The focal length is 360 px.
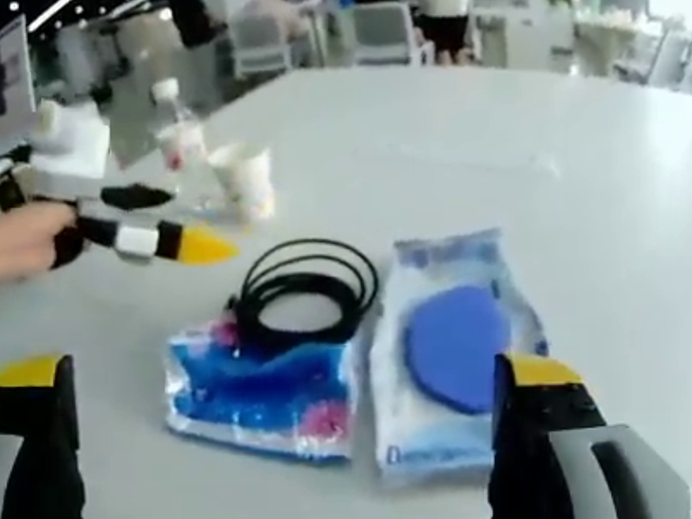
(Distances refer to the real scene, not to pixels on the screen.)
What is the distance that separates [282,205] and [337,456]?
0.31m

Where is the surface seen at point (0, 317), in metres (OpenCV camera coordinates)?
(-0.426, 0.099, 0.305)

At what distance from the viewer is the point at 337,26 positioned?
3.07 m

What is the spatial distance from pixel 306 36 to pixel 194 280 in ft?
10.79

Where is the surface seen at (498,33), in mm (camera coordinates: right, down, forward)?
(1319, -1708, 2333)

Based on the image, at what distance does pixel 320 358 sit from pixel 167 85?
35.5cm

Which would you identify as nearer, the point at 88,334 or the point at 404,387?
the point at 404,387

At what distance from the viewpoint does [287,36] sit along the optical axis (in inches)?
103.63

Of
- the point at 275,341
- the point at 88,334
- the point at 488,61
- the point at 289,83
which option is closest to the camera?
the point at 275,341

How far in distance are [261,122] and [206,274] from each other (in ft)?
1.49

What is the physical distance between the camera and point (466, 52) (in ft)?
7.33

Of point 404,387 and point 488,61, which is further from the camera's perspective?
point 488,61

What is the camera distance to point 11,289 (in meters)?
0.35

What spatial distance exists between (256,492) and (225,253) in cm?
18.1

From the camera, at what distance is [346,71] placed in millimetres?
972

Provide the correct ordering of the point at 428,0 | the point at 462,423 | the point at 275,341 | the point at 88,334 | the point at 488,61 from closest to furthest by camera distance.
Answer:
the point at 462,423 → the point at 275,341 → the point at 88,334 → the point at 428,0 → the point at 488,61

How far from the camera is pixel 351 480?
0.19 m

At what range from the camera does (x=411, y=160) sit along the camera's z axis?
486 mm

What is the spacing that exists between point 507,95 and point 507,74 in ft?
0.61

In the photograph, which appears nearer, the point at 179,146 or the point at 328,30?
the point at 179,146

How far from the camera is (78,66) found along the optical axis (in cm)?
335.8

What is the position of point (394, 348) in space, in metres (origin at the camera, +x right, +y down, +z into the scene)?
(0.035, 0.063, 0.254)

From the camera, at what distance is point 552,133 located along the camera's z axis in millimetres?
507
